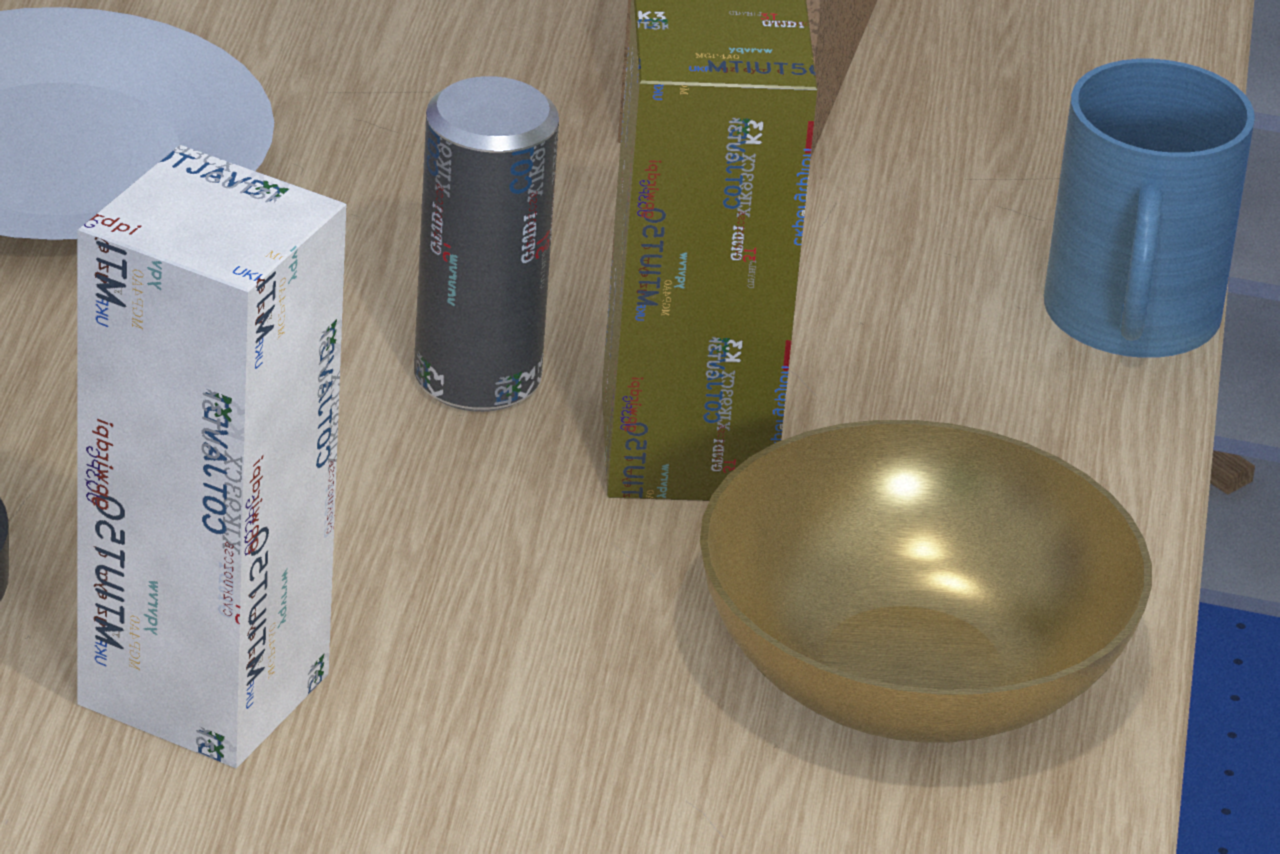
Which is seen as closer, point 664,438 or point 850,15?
point 664,438

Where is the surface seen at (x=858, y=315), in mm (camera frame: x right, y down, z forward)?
(93, -48, 2107)

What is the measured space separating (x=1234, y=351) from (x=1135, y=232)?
1.47m

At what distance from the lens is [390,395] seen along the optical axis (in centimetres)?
203.7

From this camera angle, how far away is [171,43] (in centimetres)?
221.8

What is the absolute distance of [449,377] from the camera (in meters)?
2.02

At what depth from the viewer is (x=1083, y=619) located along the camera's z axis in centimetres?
190.9

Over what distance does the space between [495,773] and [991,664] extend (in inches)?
8.06

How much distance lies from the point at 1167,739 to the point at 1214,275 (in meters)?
0.27

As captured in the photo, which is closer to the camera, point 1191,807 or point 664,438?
point 664,438

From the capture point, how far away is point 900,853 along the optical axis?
182.2cm

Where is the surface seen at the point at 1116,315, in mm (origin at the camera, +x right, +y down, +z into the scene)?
(201, -47, 2085)

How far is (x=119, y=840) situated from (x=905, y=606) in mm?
334

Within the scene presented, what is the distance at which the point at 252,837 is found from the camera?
1.80 m

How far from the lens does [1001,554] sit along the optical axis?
1.94 m

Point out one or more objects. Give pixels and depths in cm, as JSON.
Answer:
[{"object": "box", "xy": [207, 451], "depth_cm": 175.9}, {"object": "bowl", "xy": [923, 576], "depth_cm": 194.7}]

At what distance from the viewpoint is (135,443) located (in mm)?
1774
